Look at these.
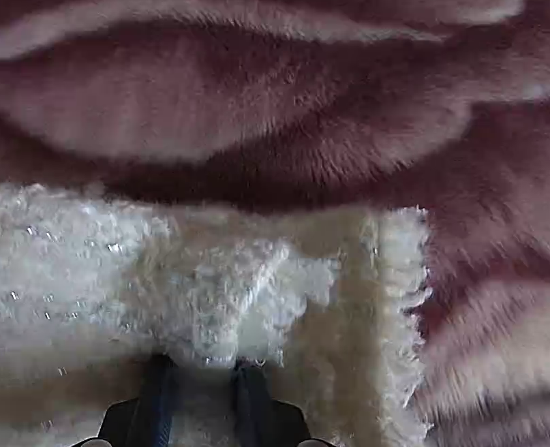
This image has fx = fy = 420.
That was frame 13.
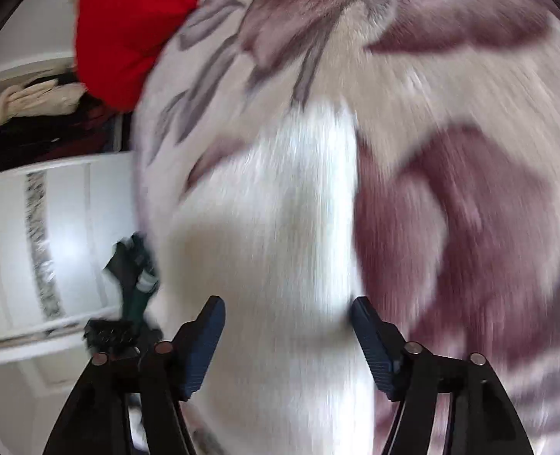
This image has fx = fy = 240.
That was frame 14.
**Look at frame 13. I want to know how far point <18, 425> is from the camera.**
3.7 inches

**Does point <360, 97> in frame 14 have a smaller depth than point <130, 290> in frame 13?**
nope

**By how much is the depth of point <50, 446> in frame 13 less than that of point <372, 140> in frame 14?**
2.4 inches

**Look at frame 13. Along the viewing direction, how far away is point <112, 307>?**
4.2 inches

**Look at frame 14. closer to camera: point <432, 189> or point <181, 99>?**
point <432, 189>

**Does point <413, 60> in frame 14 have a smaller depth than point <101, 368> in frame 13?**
nope

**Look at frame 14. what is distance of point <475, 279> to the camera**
4.4 inches

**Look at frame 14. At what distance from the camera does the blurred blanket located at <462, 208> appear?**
4.7 inches

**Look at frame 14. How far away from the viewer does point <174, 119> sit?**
16.4 inches

